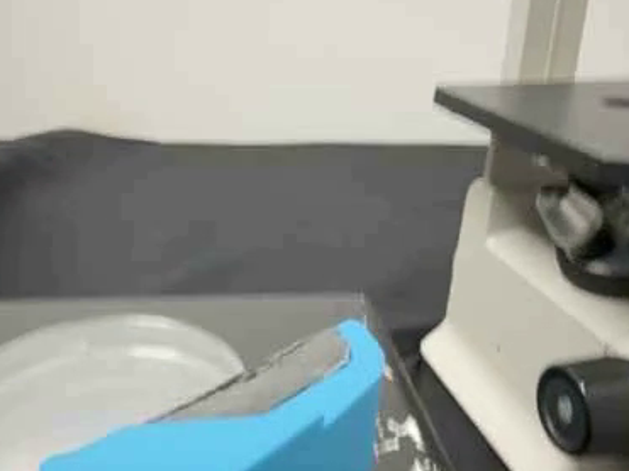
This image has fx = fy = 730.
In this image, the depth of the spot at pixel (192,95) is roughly 43.8 inches.
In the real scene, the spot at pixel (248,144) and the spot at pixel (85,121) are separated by 10.0 inches, point to point.
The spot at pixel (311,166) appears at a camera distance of 39.8 inches.
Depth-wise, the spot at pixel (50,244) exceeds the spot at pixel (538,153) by 14.2 inches.
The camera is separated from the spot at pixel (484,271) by 18.8 inches.
